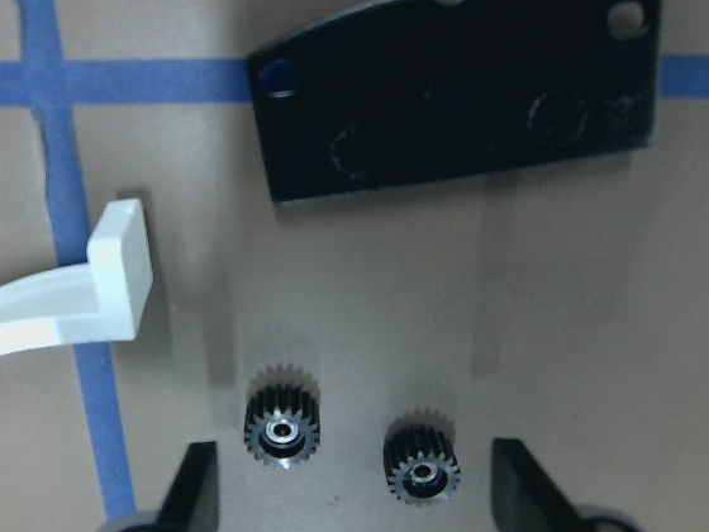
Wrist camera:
Quick one: depth of the white arc strip?
Answer: The camera is 13.8 cm from the white arc strip.
Could you tell me how far apart the flat black plate near (456, 89) and the white arc strip near (13, 317) really are?
Answer: The distance is about 11.5 cm.
Is the breadth of the flat black plate smaller than 6 cm? True or false?
Answer: True
How far does the flat black plate lie from the point of view of this shot?
Answer: It's roughly 12.9 cm from the lens.
